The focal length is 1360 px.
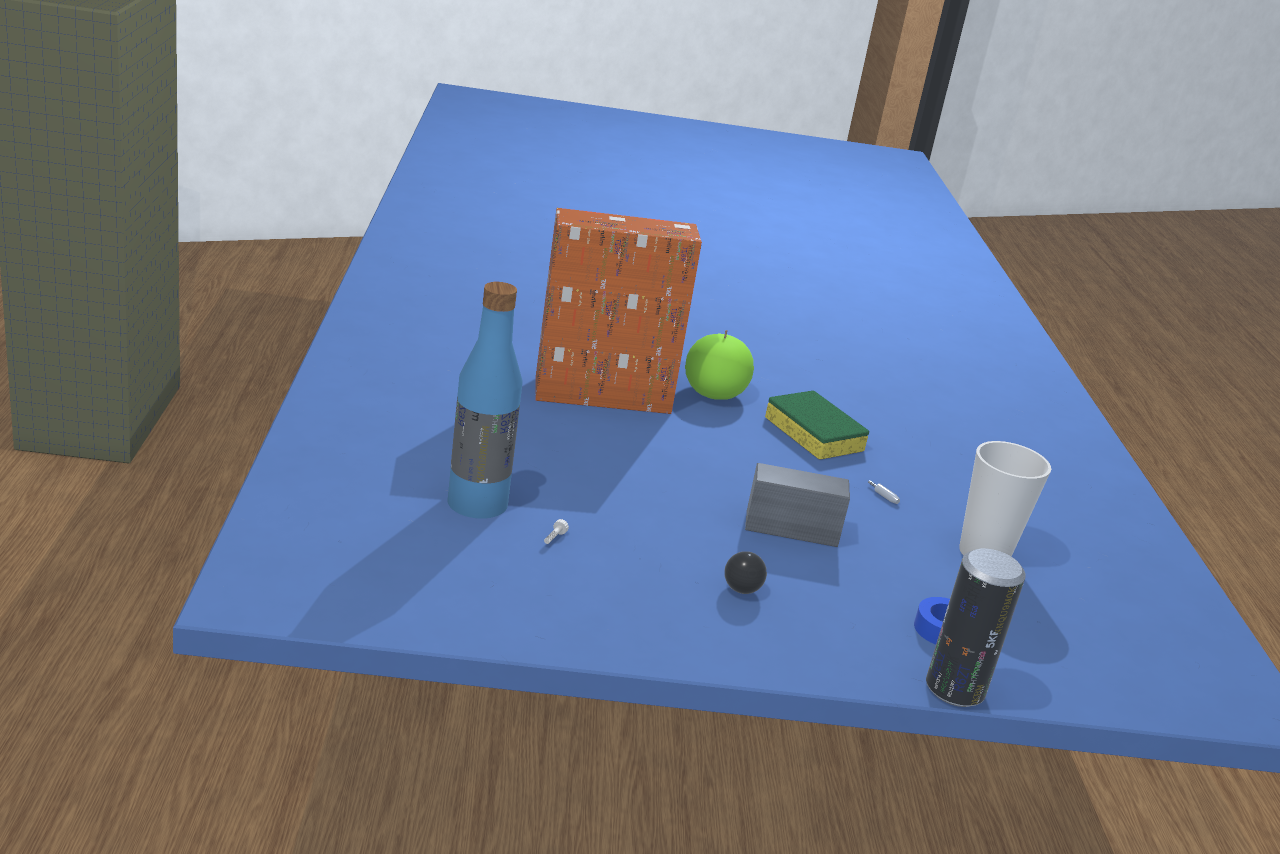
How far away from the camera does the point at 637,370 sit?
1.56m

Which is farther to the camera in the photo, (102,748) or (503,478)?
(102,748)

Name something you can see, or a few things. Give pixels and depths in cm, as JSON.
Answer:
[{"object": "bottle", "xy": [487, 412], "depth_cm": 127.7}, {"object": "sponge", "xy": [817, 424], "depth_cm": 156.1}]

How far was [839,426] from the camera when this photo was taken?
156.5 centimetres

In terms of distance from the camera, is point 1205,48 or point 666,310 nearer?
point 666,310

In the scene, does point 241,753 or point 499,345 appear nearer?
point 499,345

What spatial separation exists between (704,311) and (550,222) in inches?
14.11

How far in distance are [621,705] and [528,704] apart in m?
0.15

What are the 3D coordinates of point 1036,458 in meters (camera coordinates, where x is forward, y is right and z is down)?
(1.382, 0.402, 0.032)

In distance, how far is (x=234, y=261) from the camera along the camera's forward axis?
11.440 feet

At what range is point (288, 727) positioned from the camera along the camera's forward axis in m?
2.00

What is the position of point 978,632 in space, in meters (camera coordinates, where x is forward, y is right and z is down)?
(1.137, 0.282, 0.171)

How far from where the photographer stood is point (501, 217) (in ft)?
6.89

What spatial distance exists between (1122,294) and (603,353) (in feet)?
10.39

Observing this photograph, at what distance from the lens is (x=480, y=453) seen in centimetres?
129.7

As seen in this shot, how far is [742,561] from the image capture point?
4.144 ft

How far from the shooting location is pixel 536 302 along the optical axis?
1826 mm

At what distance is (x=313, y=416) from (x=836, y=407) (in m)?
0.60
